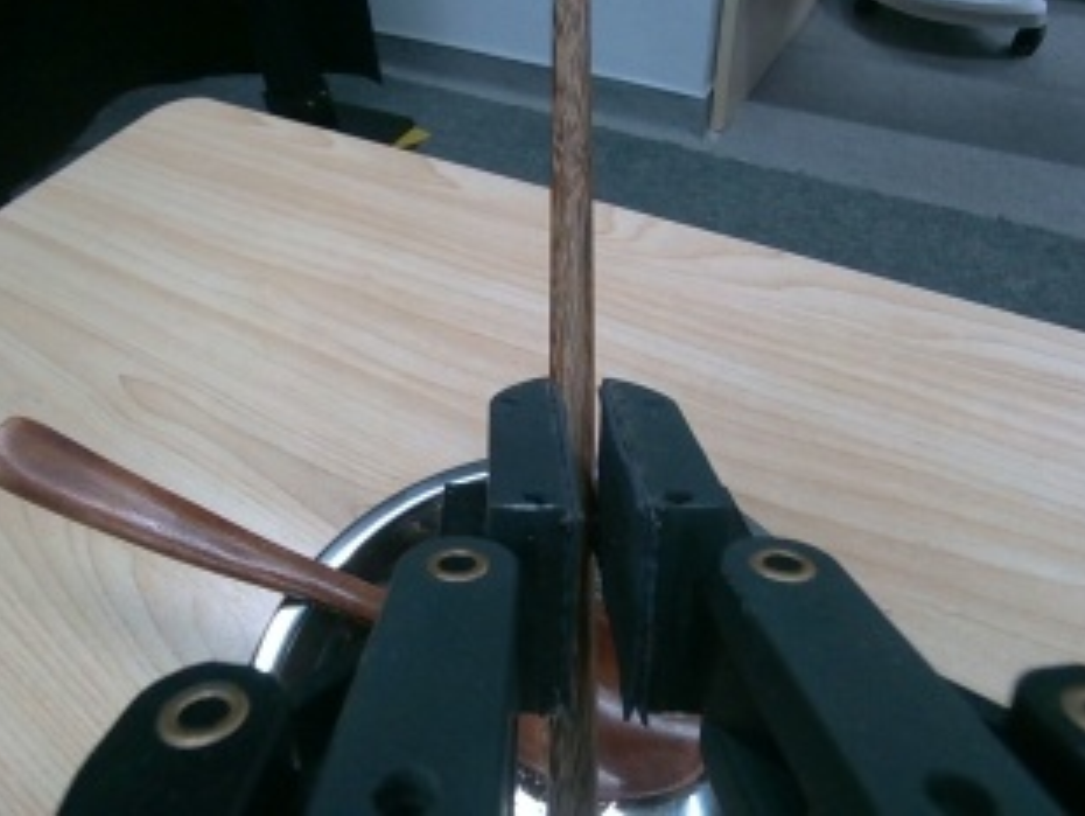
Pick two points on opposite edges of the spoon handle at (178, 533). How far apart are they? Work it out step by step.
Real size: about 1.3 cm
Opposite edges: (168, 556), (192, 506)
Apparent size = sqrt((192 - 168)^2 + (556 - 506)^2) = 55 px
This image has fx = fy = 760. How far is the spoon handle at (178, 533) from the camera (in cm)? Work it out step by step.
Depth = focal length * real size / apparent size = 760 * 1.3 / 55 = 18.0 cm
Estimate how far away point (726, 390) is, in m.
0.275
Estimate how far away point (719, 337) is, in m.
0.292
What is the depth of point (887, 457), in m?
0.251
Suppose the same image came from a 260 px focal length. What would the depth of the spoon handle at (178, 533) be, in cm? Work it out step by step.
Depth = focal length * real size / apparent size = 260 * 1.3 / 55 = 6.1 cm
